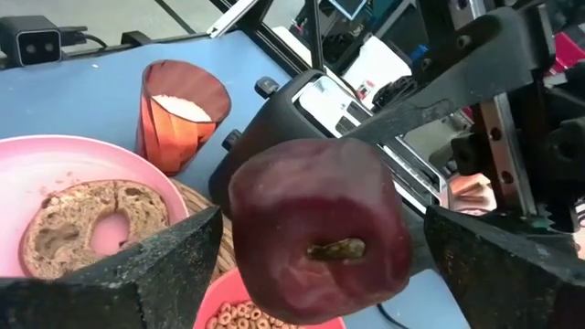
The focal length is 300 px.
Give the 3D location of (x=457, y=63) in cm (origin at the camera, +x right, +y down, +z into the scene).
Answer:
(6.7, -4.2, 12.1)

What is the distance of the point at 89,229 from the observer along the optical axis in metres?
0.243

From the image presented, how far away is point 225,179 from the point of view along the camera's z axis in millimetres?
325

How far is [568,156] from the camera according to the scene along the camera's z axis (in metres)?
0.115

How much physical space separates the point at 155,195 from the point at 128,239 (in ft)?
0.160

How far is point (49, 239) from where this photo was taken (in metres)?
0.224

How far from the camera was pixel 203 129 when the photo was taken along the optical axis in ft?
0.938

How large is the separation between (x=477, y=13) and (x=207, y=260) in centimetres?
14.7

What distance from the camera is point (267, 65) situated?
631mm

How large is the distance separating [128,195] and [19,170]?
86 mm

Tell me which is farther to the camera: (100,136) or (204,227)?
(100,136)

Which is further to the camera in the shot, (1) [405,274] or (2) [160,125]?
(2) [160,125]

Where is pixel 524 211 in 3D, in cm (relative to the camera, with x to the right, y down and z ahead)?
(10.2, 2.0, 13.0)

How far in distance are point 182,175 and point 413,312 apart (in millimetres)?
385

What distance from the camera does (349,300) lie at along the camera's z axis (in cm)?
8.5

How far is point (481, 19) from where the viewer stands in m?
0.110
